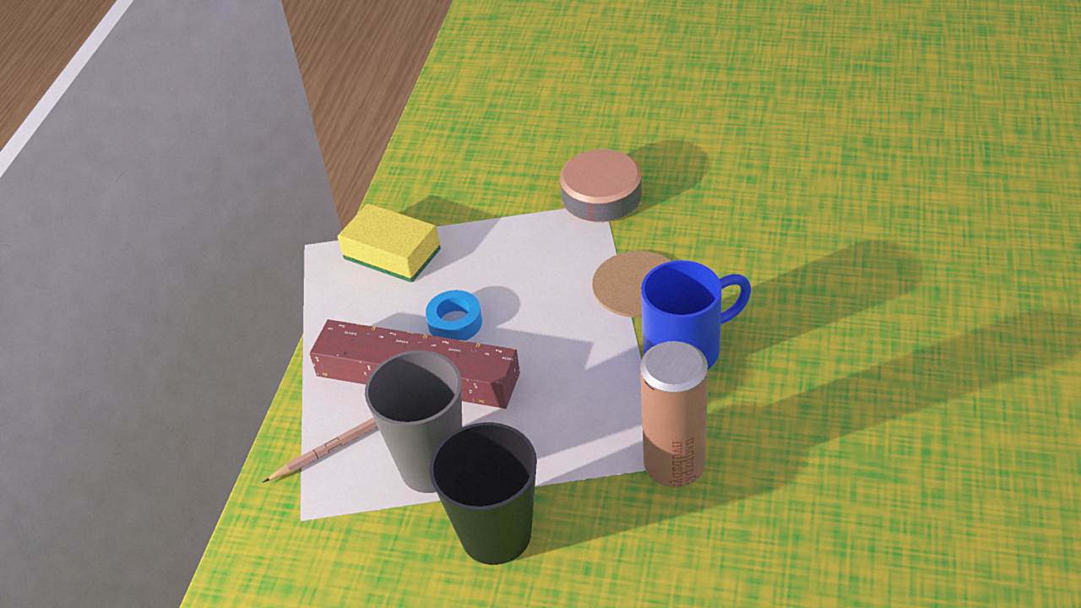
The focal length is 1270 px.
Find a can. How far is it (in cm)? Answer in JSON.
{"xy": [600, 186], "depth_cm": 130.8}
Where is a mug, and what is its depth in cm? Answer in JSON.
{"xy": [687, 297], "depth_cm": 118.9}
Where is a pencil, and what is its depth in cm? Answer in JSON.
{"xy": [324, 449], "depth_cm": 113.1}
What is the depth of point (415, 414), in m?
1.11
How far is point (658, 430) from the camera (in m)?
1.03
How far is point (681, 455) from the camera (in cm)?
104.7
